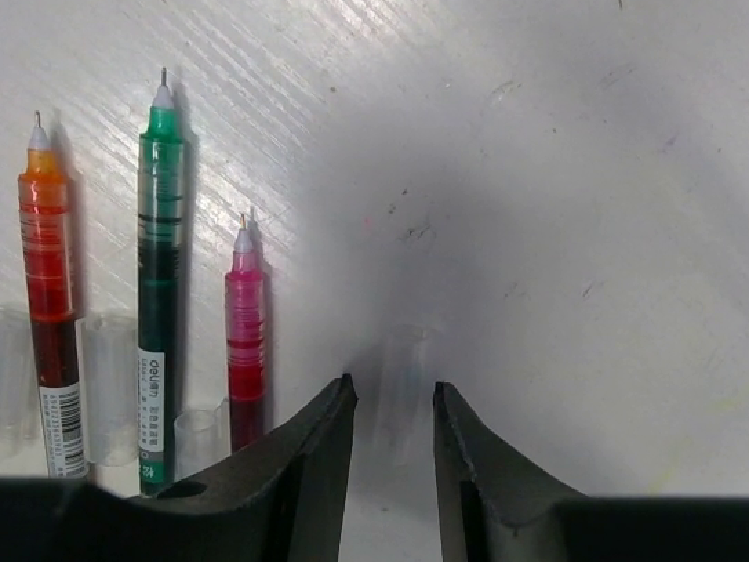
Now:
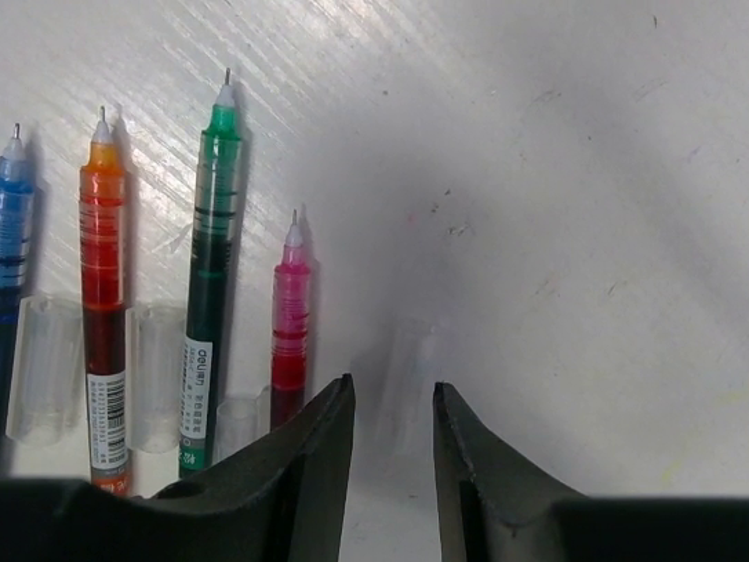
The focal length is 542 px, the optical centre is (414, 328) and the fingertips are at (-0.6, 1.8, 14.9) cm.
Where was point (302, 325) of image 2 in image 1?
[257, 333]
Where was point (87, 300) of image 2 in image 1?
[34, 311]
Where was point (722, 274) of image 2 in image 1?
[707, 272]
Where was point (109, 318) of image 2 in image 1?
[58, 329]
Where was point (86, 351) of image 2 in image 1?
[37, 363]
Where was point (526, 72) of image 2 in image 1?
[482, 62]
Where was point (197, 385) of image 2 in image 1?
[152, 397]
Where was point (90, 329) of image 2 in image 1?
[39, 340]
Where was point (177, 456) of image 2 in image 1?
[137, 469]
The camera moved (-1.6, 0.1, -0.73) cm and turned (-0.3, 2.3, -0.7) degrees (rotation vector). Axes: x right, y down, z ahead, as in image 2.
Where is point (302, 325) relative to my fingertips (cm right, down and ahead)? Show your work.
Match in image 1: (257, 333)
Lens distortion: small
With the camera's turn undone = (257, 333) rotated by (0.3, -2.3, 0.7) degrees = (233, 328)
Shift in x = 233 - 302 = -69 px
Pixels from centre = 233 - 414 = -181 px
Depth = (focal length * move right - pixels from centre * move ahead) / shift = (542 * (-1.6) - (-181) * (-0.73)) / (-69) = (-867.2 - 132.13) / (-69) = -999.33 / (-69) = 14.5 cm
Right of the camera = (x - centre x) * depth / focal length = (302 - 414) * 14.5 / 542 = -3.0 cm
Down from the camera = (y - centre y) * depth / focal length = (325 - 328) * 14.5 / 542 = -0.1 cm
Offset = (right, down, depth) - fingertips = (-3.0, -0.1, 14.5) - (-0.6, 1.8, 14.9) = (-2.4, -1.9, -0.4) cm
Is that point where the fingertips would close? maybe
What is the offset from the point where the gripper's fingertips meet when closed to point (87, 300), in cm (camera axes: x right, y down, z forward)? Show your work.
Match in image 1: (34, 311)
Lens distortion: small
With the camera's turn undone = (34, 311) rotated by (0.3, -2.3, 0.7) degrees = (1, 303)
Shift in x = 1 - 87 = -86 px
Pixels from centre = 1 - 414 = -413 px
Depth = (focal length * move right - pixels from centre * move ahead) / shift = (542 * (-1.6) - (-413) * (-0.73)) / (-86) = (-867.2 - 301.49) / (-86) = -1168.69 / (-86) = 13.6 cm
Right of the camera = (x - centre x) * depth / focal length = (87 - 414) * 13.6 / 542 = -8.2 cm
Down from the camera = (y - centre y) * depth / focal length = (300 - 328) * 13.6 / 542 = -0.7 cm
Offset = (right, down, depth) - fingertips = (-8.2, -0.7, 13.6) - (-0.6, 1.8, 14.9) = (-7.6, -2.5, -1.3) cm
Is that point where the fingertips would close? no
